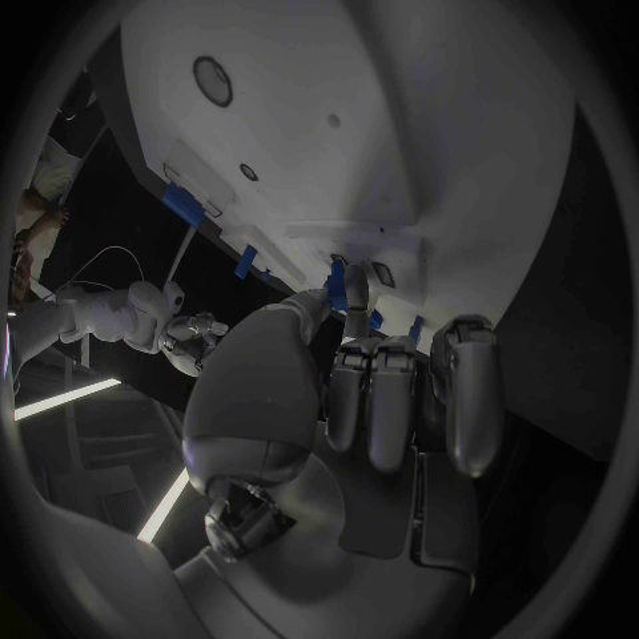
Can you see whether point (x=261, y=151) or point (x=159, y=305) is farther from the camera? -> point (x=159, y=305)
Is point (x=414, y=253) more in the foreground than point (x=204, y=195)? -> yes
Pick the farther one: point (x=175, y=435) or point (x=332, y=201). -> point (x=175, y=435)
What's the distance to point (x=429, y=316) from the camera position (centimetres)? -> 14.2
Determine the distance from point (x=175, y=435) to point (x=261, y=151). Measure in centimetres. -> 244.9
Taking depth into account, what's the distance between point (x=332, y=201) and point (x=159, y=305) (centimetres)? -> 38.1
